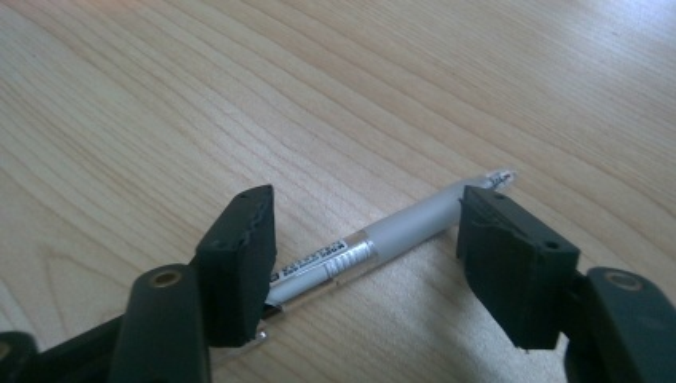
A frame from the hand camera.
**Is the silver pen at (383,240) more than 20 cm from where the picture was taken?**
No.

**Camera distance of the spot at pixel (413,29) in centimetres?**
14.8 cm.

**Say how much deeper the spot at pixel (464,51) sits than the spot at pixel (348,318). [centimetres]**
4.3 cm.

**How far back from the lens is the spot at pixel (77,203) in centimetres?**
11.4 cm.

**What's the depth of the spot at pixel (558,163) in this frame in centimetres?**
12.1 cm.

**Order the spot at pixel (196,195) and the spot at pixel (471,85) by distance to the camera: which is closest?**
The spot at pixel (196,195).

